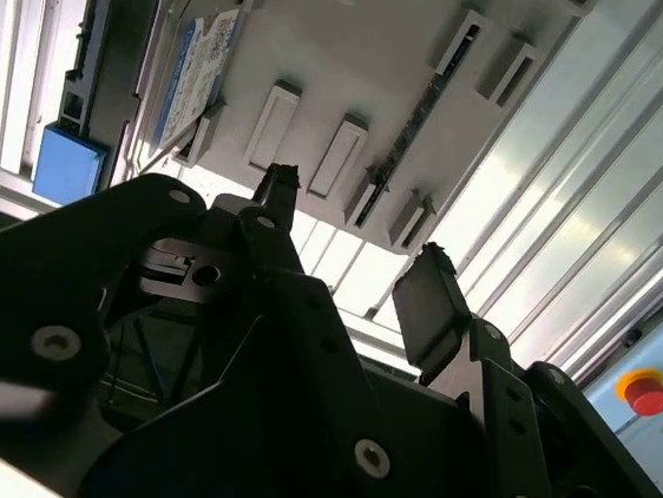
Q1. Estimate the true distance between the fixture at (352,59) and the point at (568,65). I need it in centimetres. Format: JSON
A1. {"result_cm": 13.3}

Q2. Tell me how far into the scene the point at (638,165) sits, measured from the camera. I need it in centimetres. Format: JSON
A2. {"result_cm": 32.0}

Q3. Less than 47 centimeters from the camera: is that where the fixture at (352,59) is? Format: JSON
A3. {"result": true}

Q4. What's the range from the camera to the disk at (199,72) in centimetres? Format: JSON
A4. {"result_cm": 21.7}

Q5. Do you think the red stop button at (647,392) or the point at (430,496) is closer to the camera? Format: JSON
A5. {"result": "point at (430,496)"}

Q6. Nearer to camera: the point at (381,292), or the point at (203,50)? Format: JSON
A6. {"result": "point at (203,50)"}

